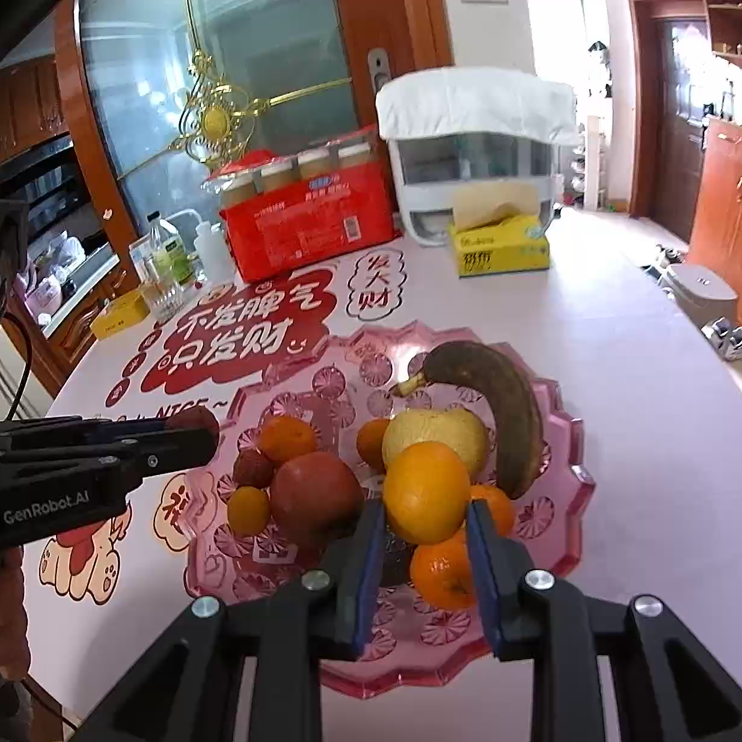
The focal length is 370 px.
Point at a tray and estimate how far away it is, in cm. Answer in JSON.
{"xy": [563, 481], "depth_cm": 20.7}
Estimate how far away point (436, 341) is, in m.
0.303
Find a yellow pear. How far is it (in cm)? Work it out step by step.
Position in the image: (448, 430)
Opposite edges: (385, 430), (489, 448)
Size in pixels = sqrt((489 - 385)**2 + (448 - 430)**2) = 106 px
Actual size ~ 6.9 cm
Distance = focal length * actual size / size in pixels = 370 * 6.9 / 106 = 24.1 cm
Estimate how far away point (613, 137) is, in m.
2.163
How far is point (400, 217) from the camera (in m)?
0.631
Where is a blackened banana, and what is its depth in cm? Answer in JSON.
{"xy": [502, 397], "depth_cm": 23.5}
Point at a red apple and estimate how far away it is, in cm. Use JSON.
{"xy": [313, 490], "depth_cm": 22.1}
